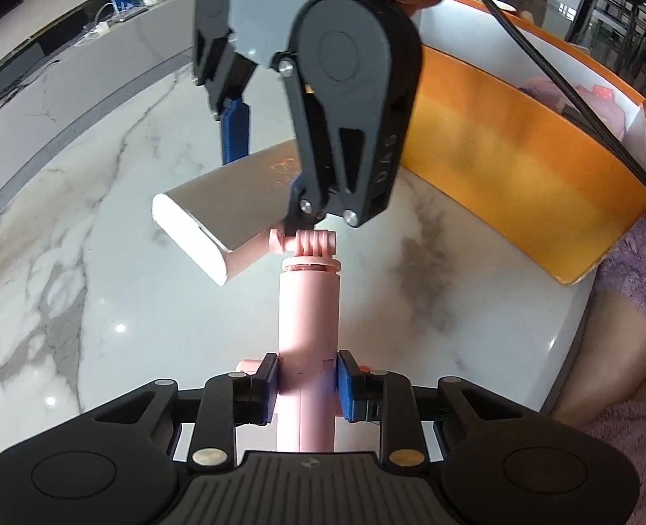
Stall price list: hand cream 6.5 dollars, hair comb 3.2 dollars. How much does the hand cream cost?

The hand cream costs 6.5 dollars.

How far is it from the case at (228, 208) over to the table at (83, 248)? Tell me briefly.

Around 20.9 cm.

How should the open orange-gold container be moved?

Keep it upright and use both hands.

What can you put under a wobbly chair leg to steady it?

A folded piece of cardboard.

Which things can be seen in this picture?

There are black gripper parts, a pink tube, a shiny box-like item, an orange-gold container with things inside, a black cable and a marble-patterned table.

So is the case at (228, 208) further from the camera than 7 cm, would you say? Return a boolean.

true

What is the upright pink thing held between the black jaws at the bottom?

It is a slim pink tube-shaped container with a ridged piece on top.

